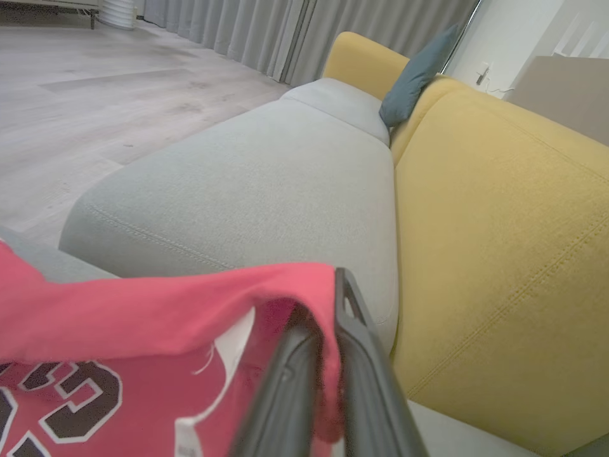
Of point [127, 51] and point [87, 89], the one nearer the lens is point [87, 89].
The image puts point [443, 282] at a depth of 0.47 m.
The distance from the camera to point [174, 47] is 2.98 m.
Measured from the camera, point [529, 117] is 0.61 m away.
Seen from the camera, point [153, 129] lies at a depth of 1.52 m.
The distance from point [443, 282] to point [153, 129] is 1.49 m.
